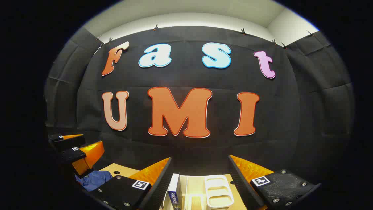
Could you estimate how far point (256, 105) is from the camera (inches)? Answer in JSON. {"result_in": 21.6}
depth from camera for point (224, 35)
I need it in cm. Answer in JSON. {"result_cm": 60.5}
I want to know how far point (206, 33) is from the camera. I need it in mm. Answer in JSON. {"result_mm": 612}
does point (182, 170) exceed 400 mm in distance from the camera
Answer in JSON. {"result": true}
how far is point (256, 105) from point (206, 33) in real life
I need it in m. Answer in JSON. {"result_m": 0.678}
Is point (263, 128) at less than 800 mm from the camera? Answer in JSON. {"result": true}
